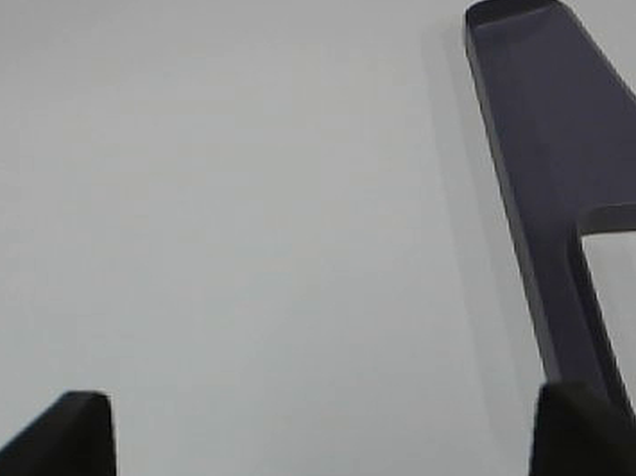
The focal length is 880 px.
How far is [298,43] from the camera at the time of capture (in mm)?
564

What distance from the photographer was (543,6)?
22.66 inches

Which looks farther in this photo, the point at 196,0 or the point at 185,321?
the point at 196,0

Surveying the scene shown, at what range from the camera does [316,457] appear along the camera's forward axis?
0.379 m

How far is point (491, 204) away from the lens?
467 millimetres

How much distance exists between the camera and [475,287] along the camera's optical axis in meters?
0.433

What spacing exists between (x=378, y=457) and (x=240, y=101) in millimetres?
244

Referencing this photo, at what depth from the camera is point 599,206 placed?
1.517 ft

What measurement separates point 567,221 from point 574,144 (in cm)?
5.7

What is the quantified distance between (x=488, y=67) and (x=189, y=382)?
0.891 feet

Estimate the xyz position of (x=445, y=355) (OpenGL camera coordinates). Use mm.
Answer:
(59, -54, -408)

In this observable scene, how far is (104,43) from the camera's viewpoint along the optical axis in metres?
0.573

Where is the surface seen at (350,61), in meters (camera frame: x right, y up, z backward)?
(0.020, 0.110, -0.550)

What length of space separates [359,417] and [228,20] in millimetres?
306

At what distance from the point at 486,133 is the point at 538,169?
38mm

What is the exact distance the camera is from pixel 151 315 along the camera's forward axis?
0.431 meters

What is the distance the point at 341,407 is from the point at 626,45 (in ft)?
1.006

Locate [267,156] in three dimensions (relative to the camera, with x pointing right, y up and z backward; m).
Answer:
(-0.028, 0.046, -0.499)

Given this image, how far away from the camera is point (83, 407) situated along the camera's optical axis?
10.8 centimetres

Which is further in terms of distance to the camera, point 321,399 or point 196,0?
point 196,0

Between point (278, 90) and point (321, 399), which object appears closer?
point (321, 399)
